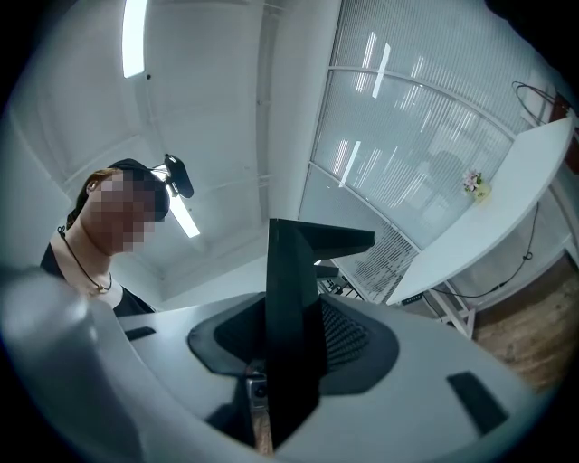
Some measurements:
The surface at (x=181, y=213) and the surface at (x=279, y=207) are 5.9 ft apart.
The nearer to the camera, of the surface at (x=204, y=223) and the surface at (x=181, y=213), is the surface at (x=181, y=213).
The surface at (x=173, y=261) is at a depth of 7.8 ft.
